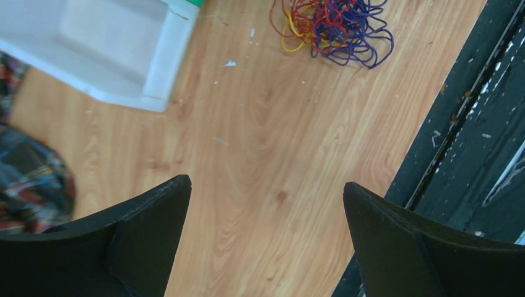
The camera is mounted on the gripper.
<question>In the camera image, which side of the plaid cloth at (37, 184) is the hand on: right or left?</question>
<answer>Right</answer>
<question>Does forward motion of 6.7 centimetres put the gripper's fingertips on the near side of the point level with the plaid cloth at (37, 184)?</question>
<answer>Yes</answer>
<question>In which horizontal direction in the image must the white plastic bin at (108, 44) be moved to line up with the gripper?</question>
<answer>Right</answer>
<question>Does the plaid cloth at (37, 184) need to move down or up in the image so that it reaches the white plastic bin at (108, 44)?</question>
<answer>Up</answer>
